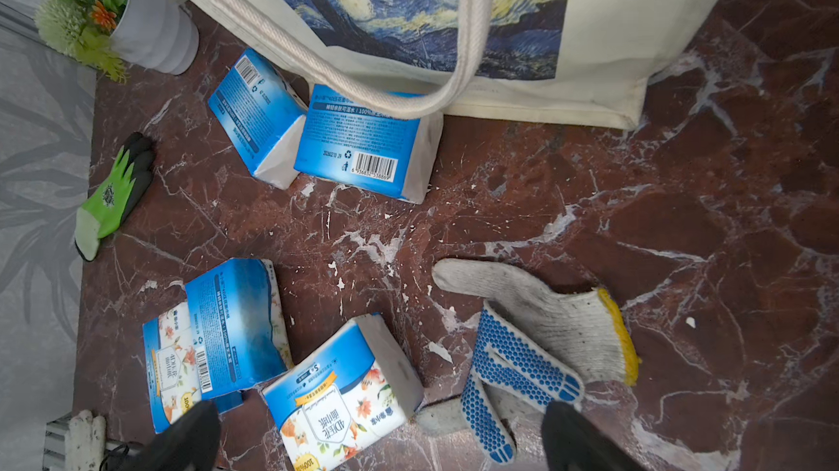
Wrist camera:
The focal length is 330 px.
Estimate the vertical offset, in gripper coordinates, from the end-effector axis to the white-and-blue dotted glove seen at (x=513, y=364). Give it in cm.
down: 13.4 cm
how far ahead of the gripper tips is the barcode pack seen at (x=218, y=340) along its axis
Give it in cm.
21.1 cm
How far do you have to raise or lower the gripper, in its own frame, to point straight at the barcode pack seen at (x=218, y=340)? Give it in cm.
down: 18.1 cm
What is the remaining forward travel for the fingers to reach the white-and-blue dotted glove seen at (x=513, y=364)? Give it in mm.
140 mm
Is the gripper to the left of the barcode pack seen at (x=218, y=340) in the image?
no
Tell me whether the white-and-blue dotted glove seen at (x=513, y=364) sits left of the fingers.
no
